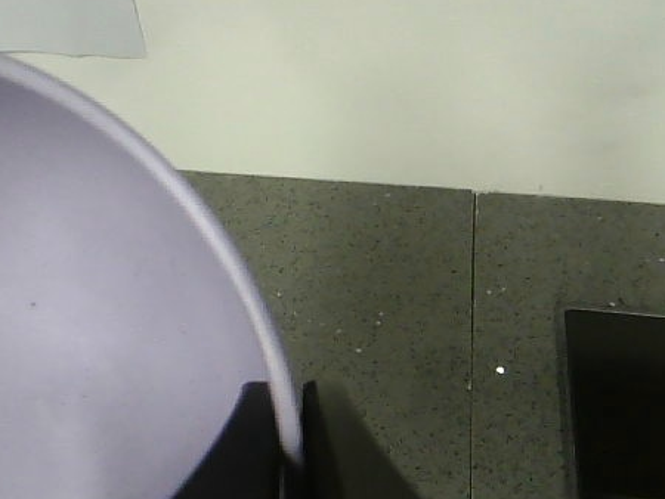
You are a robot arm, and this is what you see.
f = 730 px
What is the distance between the camera and the spot at pixel x=447, y=179?
(A) 87.5 centimetres
(B) 56.7 centimetres
B
distance camera the spot at pixel x=110, y=439
(A) 15.3 centimetres
(B) 24.3 centimetres
A
Do you think the spot at pixel x=387, y=99 or the spot at pixel x=39, y=253 is closer to the camera?
(A) the spot at pixel x=387, y=99
(B) the spot at pixel x=39, y=253
B
What's the z-distance of the spot at pixel x=591, y=355 from the camera?
(A) 47.7 centimetres
(B) 23.5 centimetres
A
Pick the farther one: the spot at pixel x=110, y=397 or the spot at pixel x=138, y=33.
(A) the spot at pixel x=138, y=33
(B) the spot at pixel x=110, y=397
A
